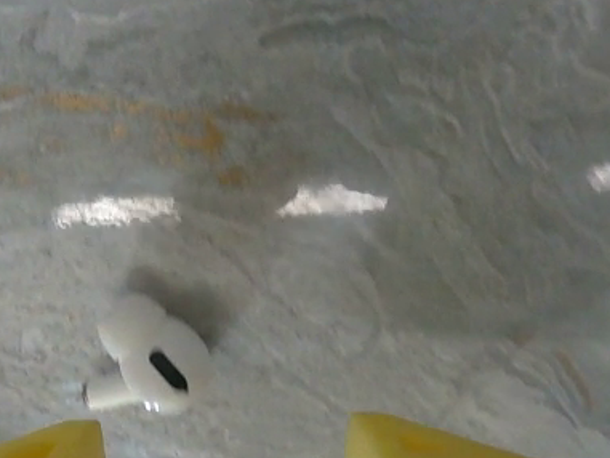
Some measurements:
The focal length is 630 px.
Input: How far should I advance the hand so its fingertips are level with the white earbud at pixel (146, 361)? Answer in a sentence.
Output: The axial distance from the jaws to the white earbud at pixel (146, 361) is 0.017 meters.
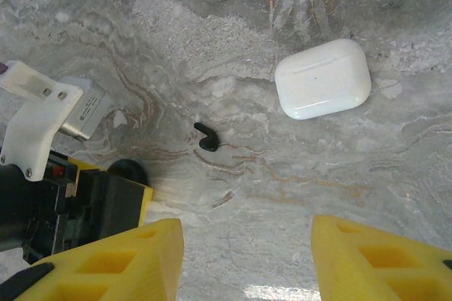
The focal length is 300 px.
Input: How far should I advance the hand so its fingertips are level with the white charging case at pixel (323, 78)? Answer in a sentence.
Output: The axial distance from the jaws to the white charging case at pixel (323, 78) is 0.108 meters.
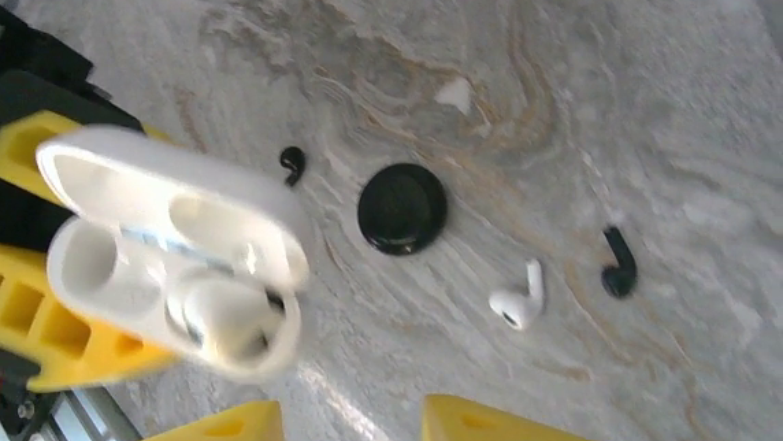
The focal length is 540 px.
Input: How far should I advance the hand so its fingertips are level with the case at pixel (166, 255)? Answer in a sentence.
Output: The axial distance from the jaws to the case at pixel (166, 255) is 0.028 meters.
